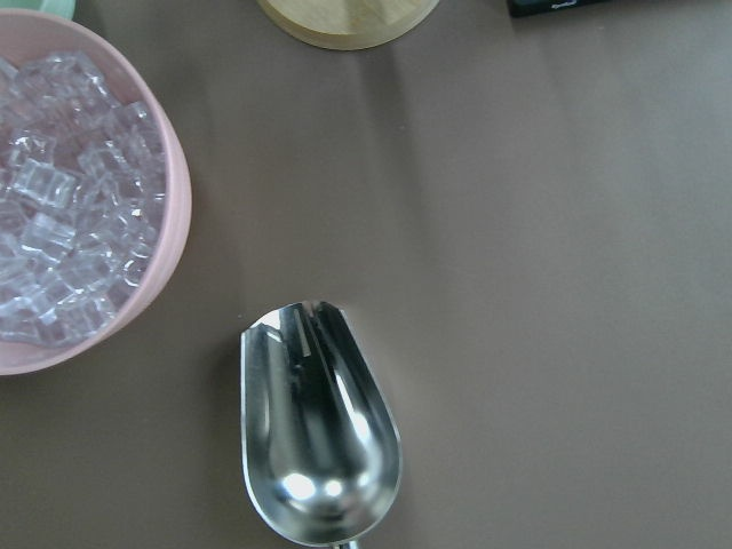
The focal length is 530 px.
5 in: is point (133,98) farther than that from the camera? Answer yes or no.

yes

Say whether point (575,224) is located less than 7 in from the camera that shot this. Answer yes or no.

no

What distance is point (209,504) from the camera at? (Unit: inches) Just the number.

14.3

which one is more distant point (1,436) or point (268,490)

point (1,436)

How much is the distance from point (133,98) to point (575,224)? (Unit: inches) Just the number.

11.4

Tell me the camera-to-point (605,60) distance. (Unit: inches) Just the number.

14.1

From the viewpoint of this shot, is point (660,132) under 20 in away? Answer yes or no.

yes

